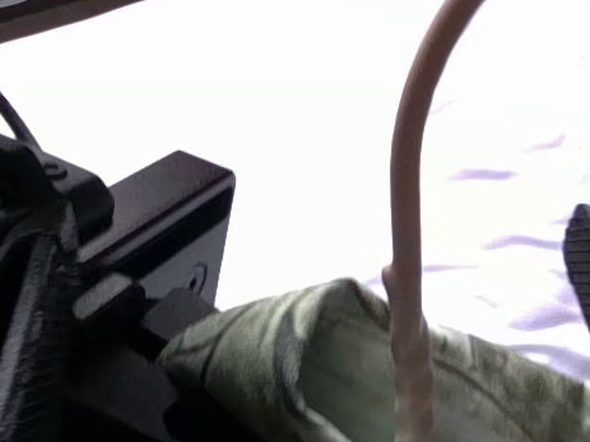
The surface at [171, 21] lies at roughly 695 mm from the camera.
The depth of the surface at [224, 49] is 681 mm.
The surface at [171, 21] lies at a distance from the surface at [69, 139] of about 142 mm.
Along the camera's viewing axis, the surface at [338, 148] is 631 mm out.
